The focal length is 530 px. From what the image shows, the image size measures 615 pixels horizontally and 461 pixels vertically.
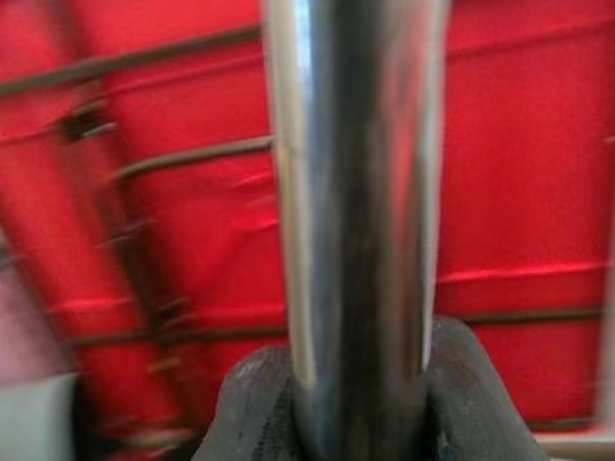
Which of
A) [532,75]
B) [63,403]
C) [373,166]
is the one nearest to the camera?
[373,166]

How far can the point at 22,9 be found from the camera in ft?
2.044

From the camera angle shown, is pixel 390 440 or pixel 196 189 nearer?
pixel 390 440

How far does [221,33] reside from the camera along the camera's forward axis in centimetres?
58.2

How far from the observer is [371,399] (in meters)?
0.065

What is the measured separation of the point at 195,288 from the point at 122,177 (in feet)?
0.623

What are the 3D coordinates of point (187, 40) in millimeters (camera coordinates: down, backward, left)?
(-210, -595, 133)

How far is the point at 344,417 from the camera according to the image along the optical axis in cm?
6.6

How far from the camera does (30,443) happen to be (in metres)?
0.812

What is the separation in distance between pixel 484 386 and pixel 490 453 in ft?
0.036

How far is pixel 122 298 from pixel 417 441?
0.815m

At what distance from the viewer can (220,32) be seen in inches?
22.89

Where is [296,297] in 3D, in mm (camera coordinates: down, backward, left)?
(8, -66, 1)

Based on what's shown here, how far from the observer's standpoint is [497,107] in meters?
0.566

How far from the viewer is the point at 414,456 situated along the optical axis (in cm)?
6.8

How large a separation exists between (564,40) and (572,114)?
77 millimetres

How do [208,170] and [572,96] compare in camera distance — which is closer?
[572,96]
